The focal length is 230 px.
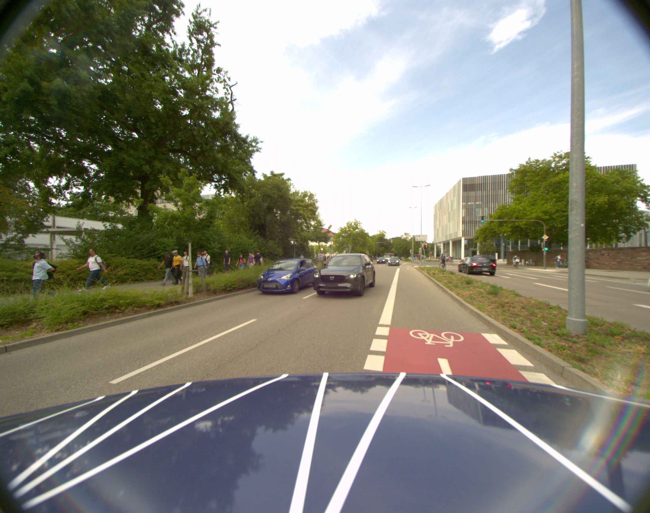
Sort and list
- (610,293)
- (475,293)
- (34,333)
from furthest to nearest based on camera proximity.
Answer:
(610,293)
(475,293)
(34,333)

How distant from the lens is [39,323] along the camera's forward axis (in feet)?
15.5

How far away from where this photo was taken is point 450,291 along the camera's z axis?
9.05m

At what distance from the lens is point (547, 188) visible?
30577mm

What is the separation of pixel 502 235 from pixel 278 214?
35.1 m

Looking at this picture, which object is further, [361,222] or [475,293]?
[361,222]

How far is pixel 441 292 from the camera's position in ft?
31.7

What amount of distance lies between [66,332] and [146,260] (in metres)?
9.69

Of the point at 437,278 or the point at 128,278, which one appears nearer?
the point at 128,278

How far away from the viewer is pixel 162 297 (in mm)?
6958

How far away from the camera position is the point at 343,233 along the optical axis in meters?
65.7

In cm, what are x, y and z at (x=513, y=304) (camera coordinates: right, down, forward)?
(563, 137, 685)

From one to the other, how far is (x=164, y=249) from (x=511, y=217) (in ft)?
136

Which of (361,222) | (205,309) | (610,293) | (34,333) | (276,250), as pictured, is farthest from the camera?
(361,222)

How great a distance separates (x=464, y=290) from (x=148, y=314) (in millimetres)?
11201

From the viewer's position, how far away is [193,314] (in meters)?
7.01

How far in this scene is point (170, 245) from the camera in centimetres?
1328

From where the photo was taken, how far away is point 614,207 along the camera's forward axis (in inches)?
1025

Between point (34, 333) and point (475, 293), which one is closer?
point (34, 333)

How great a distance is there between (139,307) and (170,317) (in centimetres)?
92

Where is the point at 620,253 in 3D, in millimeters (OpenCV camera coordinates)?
(28622, -534, 22242)

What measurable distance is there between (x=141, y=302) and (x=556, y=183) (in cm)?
4440

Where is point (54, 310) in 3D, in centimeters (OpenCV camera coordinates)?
(-620, 117, 521)
